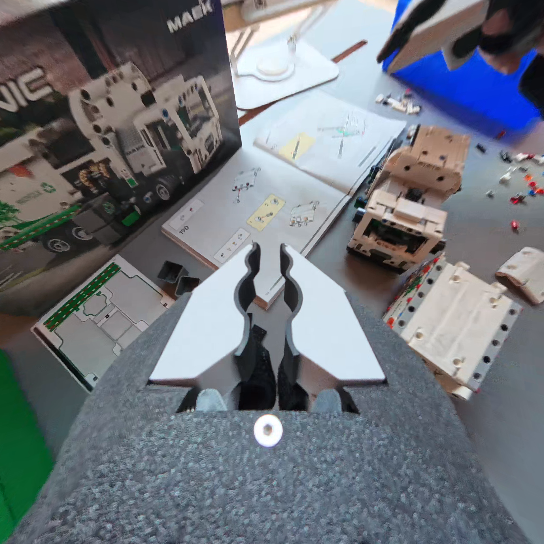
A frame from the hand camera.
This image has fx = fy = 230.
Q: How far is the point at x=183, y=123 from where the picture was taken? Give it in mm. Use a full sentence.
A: In this image, the depth of the point at x=183, y=123 is roughly 262 mm.
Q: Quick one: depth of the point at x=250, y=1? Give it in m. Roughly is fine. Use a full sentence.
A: From the lens, the point at x=250, y=1 is about 0.27 m away.
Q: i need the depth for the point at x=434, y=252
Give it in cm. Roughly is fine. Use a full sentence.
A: In camera coordinates, the point at x=434, y=252 has a depth of 23 cm.
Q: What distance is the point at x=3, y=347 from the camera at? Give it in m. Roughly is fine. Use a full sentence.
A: The point at x=3, y=347 sits 0.25 m from the camera.
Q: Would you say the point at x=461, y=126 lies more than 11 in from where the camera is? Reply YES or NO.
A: YES
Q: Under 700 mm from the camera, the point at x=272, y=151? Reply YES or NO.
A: YES
